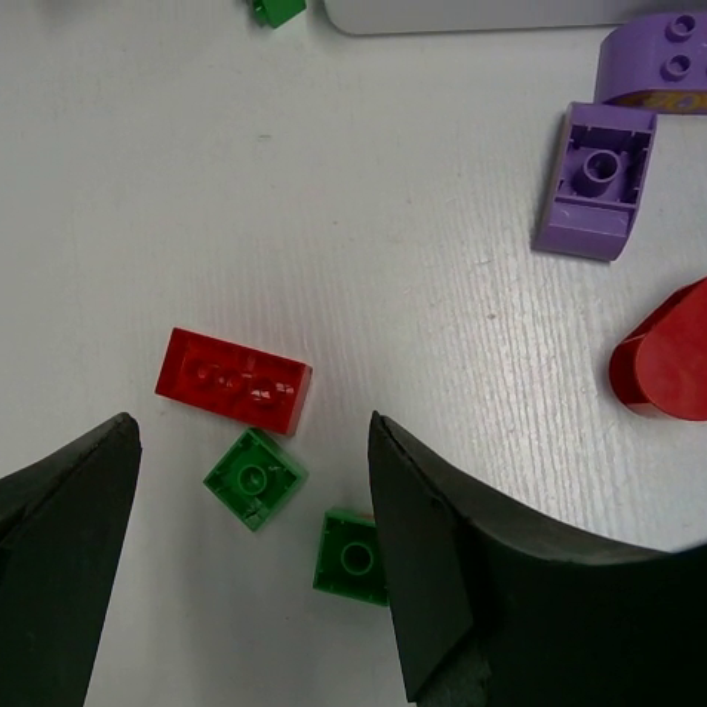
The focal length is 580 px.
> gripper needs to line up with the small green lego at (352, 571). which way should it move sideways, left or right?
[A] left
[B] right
B
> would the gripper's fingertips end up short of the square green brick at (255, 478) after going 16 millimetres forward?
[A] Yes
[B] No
A
